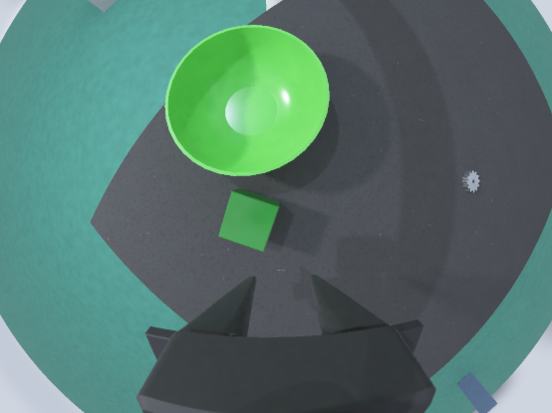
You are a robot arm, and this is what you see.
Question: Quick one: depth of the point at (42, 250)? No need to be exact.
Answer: From where the picture was taken, the point at (42, 250) is about 101 centimetres away.

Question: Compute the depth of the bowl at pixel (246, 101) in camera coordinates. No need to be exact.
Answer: The photo places the bowl at pixel (246, 101) at a depth of 24 centimetres.

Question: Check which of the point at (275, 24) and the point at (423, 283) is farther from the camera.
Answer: Between the point at (275, 24) and the point at (423, 283), the object deeper in the scene is the point at (423, 283).

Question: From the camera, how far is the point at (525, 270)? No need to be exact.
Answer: The range from the camera to the point at (525, 270) is 99 centimetres.

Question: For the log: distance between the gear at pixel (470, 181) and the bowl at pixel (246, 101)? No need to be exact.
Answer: The bowl at pixel (246, 101) lies at a distance from the gear at pixel (470, 181) of about 33 centimetres.

